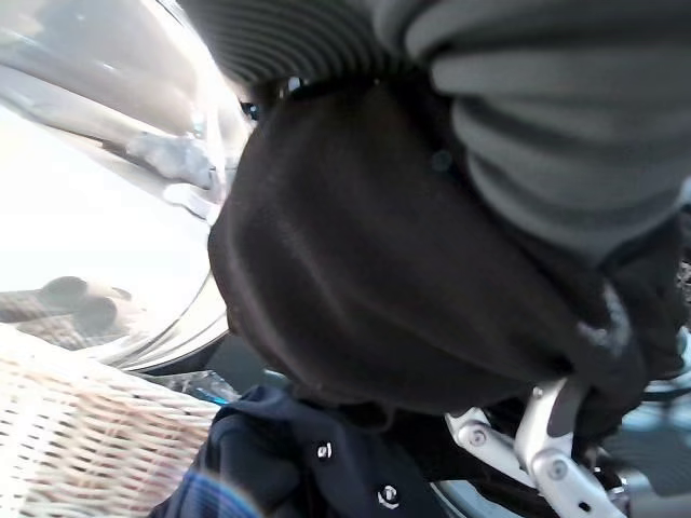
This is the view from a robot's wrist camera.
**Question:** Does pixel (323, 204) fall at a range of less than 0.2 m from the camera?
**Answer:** Yes.

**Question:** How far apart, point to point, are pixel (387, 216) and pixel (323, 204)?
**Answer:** I'd say 0.014 m.

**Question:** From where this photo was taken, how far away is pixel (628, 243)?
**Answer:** Looks like 0.066 m.

